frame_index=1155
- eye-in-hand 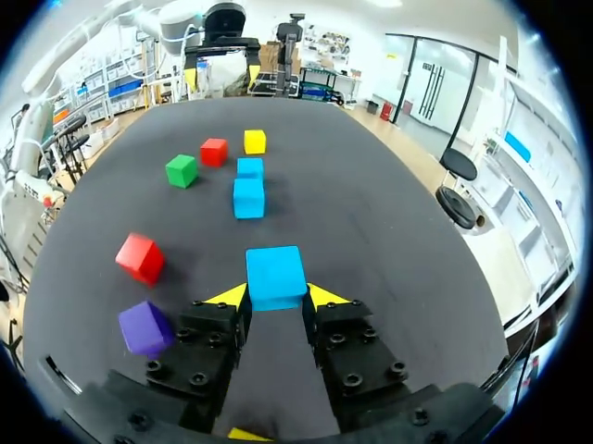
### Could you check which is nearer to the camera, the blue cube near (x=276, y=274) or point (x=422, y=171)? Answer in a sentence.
That would be the blue cube near (x=276, y=274).

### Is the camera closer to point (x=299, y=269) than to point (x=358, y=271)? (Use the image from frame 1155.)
yep

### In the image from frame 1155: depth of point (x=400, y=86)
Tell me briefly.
122.1 inches or so.

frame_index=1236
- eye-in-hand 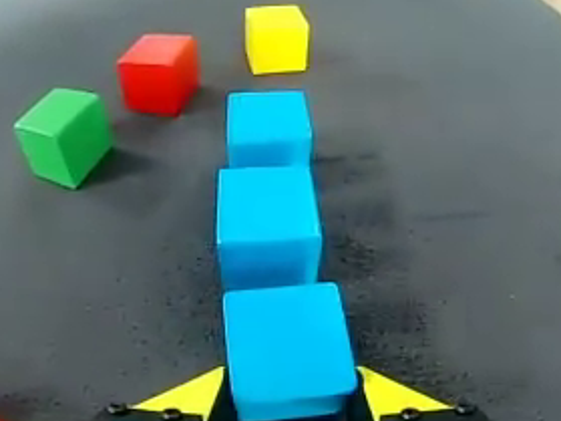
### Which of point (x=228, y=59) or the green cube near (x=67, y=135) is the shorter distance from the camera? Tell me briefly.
The green cube near (x=67, y=135), it seems.

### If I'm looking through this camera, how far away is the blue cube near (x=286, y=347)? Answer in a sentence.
Its depth is about 3.7 inches.

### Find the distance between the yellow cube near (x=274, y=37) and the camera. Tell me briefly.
About 8.4 inches.

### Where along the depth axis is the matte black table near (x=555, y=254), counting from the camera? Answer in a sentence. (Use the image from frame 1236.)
The depth is 5.8 inches.

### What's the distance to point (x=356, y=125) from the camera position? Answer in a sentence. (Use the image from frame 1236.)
I'd estimate 7.8 inches.

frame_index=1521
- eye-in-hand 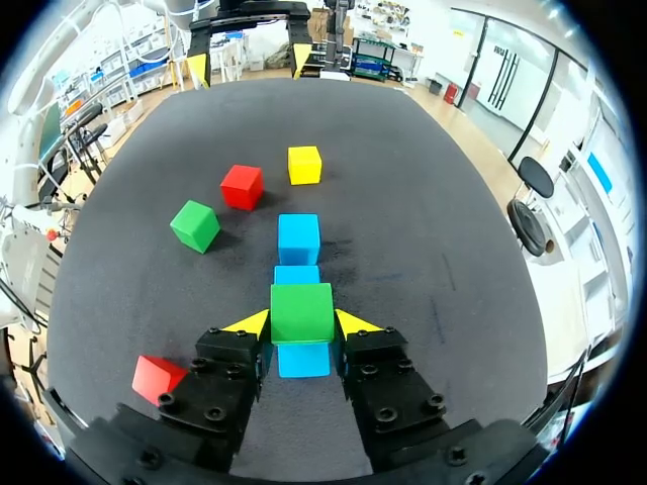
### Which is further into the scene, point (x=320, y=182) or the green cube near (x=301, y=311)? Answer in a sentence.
I think point (x=320, y=182).

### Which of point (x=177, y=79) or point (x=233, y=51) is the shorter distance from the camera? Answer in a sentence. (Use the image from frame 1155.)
That's point (x=233, y=51).

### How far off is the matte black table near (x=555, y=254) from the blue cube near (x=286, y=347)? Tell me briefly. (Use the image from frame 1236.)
Best guess: 4.9 inches.

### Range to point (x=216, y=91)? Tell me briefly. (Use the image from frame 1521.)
Close to 15.2 inches.

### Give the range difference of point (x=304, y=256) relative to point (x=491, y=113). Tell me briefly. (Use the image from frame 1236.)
-3.4 inches.

